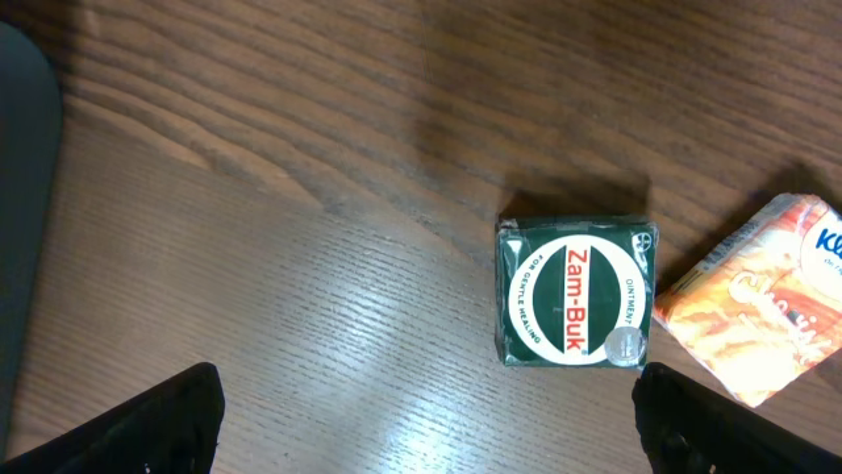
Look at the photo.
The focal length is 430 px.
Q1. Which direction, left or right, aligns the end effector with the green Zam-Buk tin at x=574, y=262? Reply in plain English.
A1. To reach the green Zam-Buk tin at x=574, y=262, the hand has to go right.

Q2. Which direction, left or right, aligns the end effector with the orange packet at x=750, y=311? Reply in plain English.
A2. To reach the orange packet at x=750, y=311, the hand has to go right.

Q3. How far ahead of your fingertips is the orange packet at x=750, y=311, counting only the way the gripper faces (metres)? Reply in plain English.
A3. The axial distance from the jaws to the orange packet at x=750, y=311 is 0.066 metres.

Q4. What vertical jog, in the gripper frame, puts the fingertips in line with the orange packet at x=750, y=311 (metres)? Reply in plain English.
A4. In the gripper's own frame, the vertical correction needed to align with the orange packet at x=750, y=311 is 0.027 metres down.

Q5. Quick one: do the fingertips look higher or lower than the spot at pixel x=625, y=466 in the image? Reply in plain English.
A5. In the image, the fingertips appear higher than the spot at pixel x=625, y=466.

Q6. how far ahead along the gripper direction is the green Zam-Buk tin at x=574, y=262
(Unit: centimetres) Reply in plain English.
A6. Only counting the approach direction, the green Zam-Buk tin at x=574, y=262 is forward of the fingertip plane by 7.9 centimetres.

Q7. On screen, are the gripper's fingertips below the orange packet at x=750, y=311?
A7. Yes.

